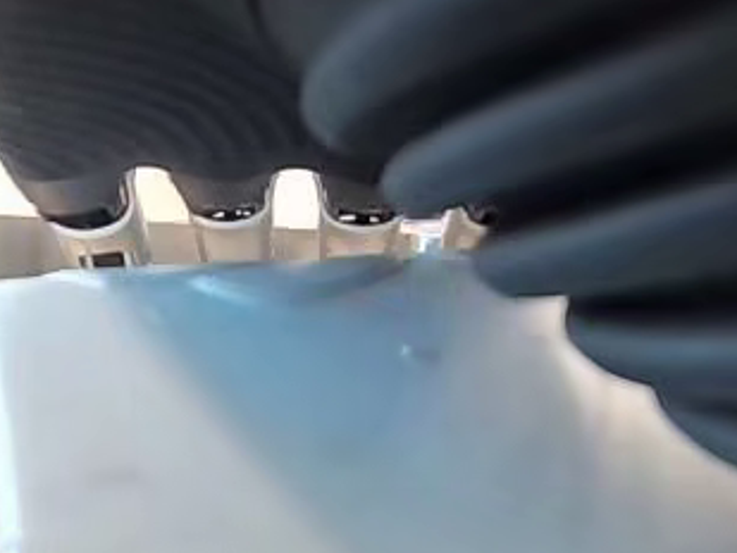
range to the surface at (399, 358) ... 11 cm
the surface at (728, 463) distance from lens ... 8 cm
the surface at (134, 404) z-depth ... 10 cm
depth at the surface at (349, 527) ... 10 cm
